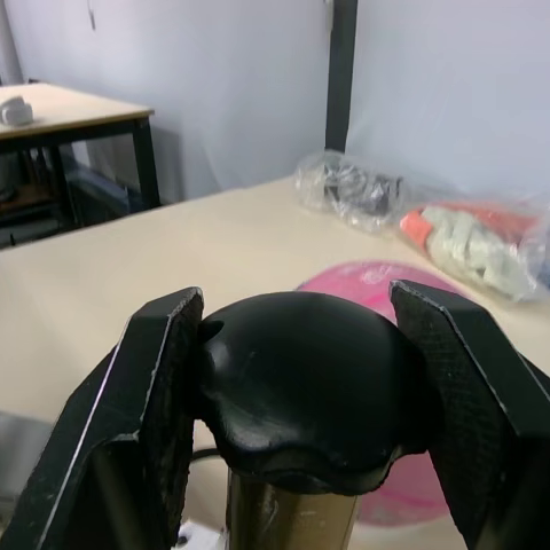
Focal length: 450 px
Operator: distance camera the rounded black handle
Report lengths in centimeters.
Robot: 7.1
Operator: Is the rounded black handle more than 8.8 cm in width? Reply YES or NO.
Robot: NO.
